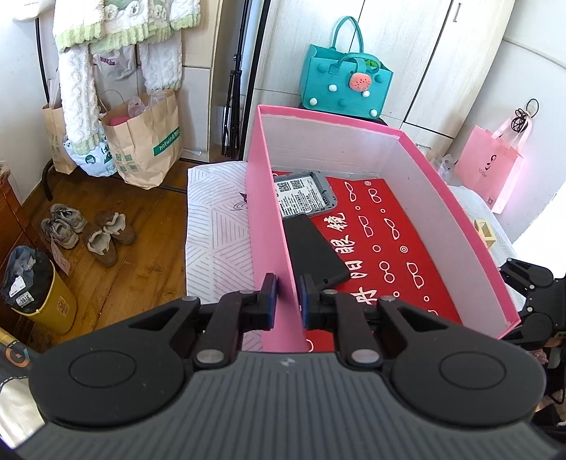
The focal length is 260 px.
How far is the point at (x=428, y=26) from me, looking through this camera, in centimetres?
73.1 centimetres.
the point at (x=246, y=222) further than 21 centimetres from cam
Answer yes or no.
Yes.
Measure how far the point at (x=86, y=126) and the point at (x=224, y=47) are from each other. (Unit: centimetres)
72.9 centimetres.
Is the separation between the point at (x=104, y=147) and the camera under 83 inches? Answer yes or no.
Yes.
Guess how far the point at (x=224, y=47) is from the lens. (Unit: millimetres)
994 millimetres.
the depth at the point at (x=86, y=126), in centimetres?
57.8 centimetres.
